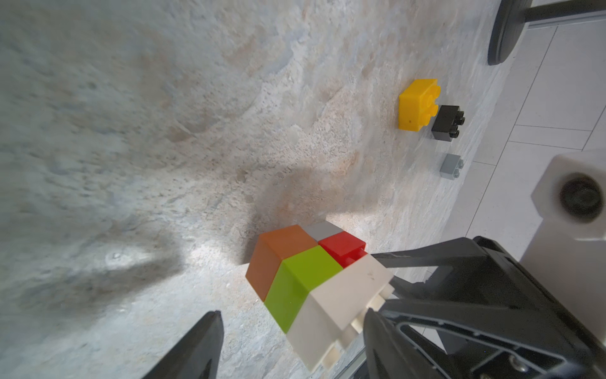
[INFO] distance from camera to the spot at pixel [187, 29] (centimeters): 7.3
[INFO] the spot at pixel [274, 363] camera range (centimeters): 18.7
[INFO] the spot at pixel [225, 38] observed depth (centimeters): 8.2
